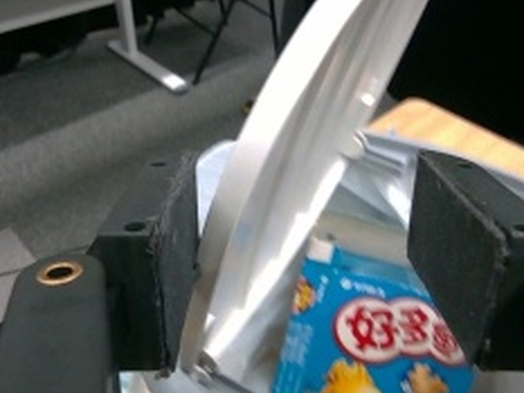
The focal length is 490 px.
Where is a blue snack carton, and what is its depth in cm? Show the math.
Position in the image: (372, 382)
Edges: (286, 341), (469, 385)
Size in the image = √((469 − 286)² + (385 − 341)²) = 188 px
True size ≈ 10.6 cm
Depth = focal length × true size / size in the image = 490 × 10.6 / 188 = 27.6 cm
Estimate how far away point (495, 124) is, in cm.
123.7
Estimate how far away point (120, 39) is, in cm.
225.0
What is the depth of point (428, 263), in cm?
10.4
